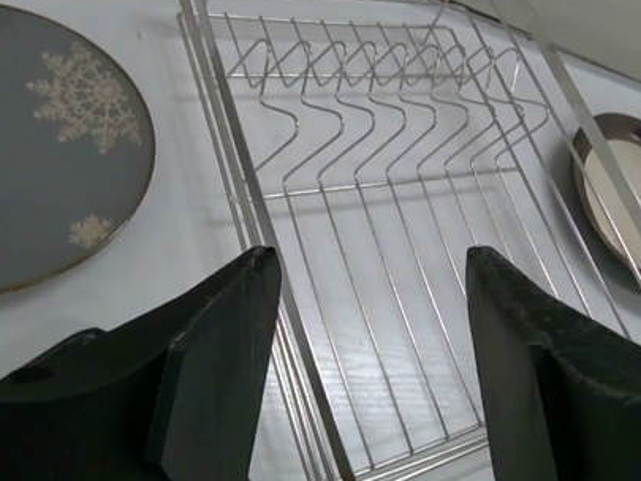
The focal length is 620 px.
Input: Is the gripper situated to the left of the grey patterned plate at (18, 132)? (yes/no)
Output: No.
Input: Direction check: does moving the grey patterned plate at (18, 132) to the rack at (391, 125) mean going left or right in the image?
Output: right
